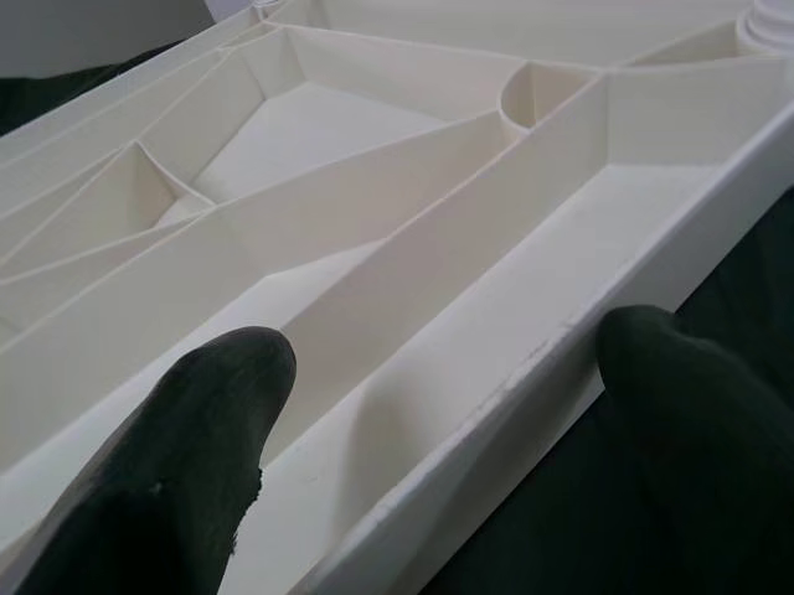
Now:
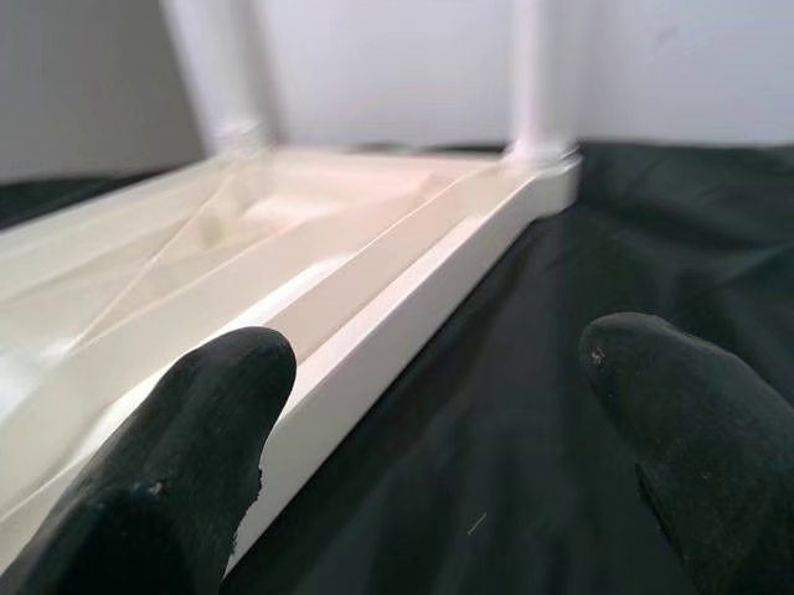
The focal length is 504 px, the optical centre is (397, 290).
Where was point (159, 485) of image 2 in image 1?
on the gripper
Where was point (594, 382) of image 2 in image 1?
on the gripper
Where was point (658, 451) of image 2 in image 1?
on the gripper
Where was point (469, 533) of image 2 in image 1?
out of view
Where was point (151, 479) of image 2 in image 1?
on the gripper
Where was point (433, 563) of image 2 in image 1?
out of view
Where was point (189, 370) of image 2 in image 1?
on the gripper
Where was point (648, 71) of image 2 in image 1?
out of view
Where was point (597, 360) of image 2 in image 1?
on the gripper
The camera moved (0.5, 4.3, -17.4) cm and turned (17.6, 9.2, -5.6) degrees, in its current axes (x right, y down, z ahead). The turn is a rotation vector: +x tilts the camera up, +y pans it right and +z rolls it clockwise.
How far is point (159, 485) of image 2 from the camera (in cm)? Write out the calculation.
Same point in image 1: it moves with the camera, so can't triangulate
Depth by eye ~ 5.8 cm
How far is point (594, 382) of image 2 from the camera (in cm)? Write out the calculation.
Same point in image 1: it moves with the camera, so can't triangulate
Depth by eye ~ 9.8 cm
